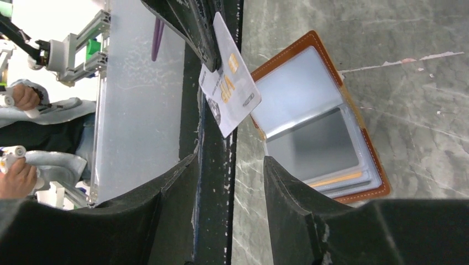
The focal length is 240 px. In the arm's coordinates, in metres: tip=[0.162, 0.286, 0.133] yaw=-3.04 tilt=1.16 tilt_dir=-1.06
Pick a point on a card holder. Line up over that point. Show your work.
Card holder: at (307, 118)
Spot straight below the gripper: (307, 162)
Gap right in the picture ~ -0.002 m
Gap up in the picture ~ 0.042 m
Picture right, in the arm's axes = (cos(yaw), sin(yaw)) = (cos(-3.04), sin(-3.04)) = (-0.995, -0.101)
Picture up, in the arm's axes = (-sin(yaw), cos(yaw)) = (0.101, -0.995)
Move = gap right * picture right + gap up * picture up = -0.002 * (-0.995, -0.101) + 0.042 * (0.101, -0.995) = (0.006, -0.042) m
New position = tip + move = (0.162, 0.286) + (0.006, -0.042) = (0.168, 0.244) m
Length of the move = sqrt(0.006**2 + (-0.042)**2) = 0.042 m
Lined up before moving (within 0.02 m)? 0.042 >= 0.02, so no
